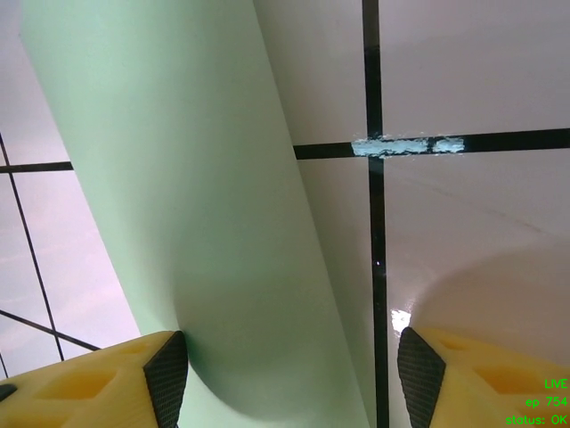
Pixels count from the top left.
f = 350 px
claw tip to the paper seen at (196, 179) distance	52 mm
